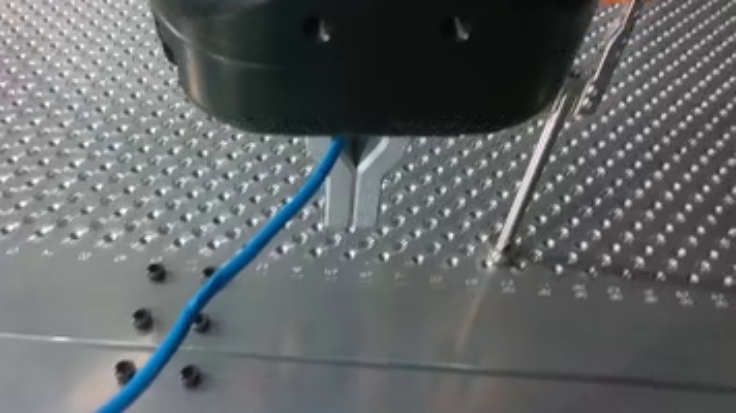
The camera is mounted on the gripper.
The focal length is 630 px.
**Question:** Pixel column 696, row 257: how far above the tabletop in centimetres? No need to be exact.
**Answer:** 0

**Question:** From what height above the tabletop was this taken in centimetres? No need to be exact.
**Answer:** 28

